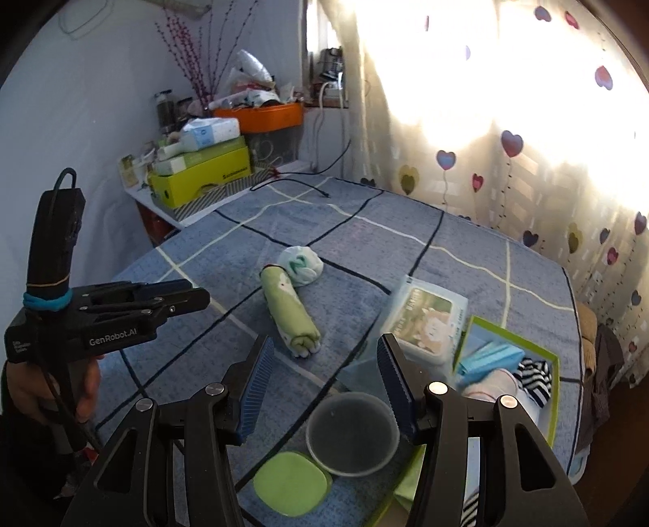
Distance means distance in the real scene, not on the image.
Point 372,480 lies at a distance from point 304,77 of about 0.95m.
Point 132,233 lies at a distance from point 387,284 of about 1.20m.
Point 172,240 lies at a distance from point 325,210 of about 0.33m.
Of point 372,480 and point 314,126, the more remote from the camera is point 314,126.
Of point 132,233 and point 304,77, nearest the camera position is point 304,77.
